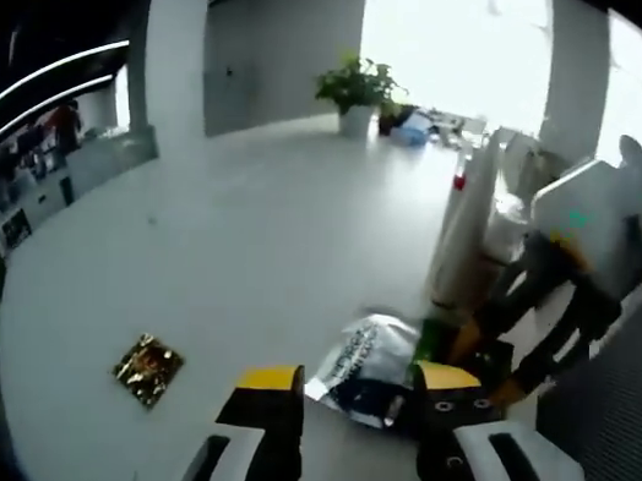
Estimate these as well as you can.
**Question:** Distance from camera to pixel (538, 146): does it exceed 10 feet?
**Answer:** no

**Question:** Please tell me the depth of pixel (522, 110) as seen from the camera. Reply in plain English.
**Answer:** It's roughly 4.9 feet from the lens.

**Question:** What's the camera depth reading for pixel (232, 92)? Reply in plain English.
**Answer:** Roughly 8.3 feet.

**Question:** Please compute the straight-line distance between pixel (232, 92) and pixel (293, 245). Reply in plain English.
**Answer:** My estimate is 9.7 feet.

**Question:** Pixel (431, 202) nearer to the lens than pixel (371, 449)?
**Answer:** no

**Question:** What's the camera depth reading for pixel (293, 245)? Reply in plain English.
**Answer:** Around 1.1 feet.

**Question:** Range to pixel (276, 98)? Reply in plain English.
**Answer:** It's about 8.0 feet away.

